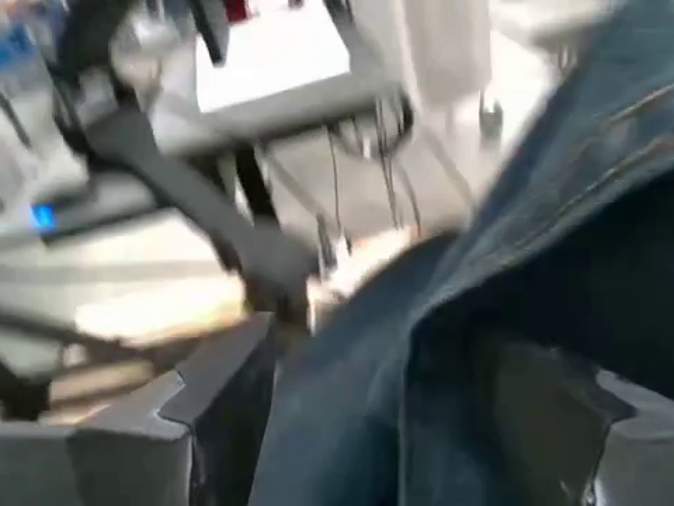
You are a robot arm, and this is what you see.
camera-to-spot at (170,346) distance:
22 in
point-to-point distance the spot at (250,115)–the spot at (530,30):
118 in
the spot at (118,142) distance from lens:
19 in
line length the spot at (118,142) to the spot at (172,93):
19 in
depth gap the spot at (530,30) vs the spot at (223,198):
100 in
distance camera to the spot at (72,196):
33 in
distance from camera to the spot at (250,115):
31 in
